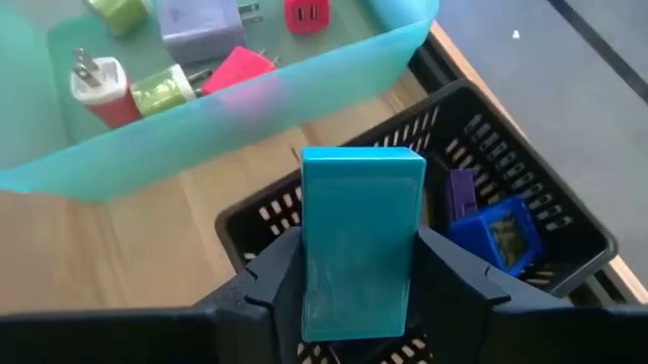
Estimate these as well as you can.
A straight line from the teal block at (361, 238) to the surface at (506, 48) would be 147.8 centimetres long.
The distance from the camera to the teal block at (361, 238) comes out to 9.3 centimetres.
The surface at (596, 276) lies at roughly 17.9 centimetres from the camera.
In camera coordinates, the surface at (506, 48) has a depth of 128.1 centimetres.
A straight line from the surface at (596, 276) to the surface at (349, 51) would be 18.4 centimetres long.
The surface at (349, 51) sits 17.7 centimetres from the camera.
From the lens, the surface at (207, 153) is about 21.1 centimetres away.
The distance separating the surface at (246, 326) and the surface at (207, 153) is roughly 18.2 centimetres.
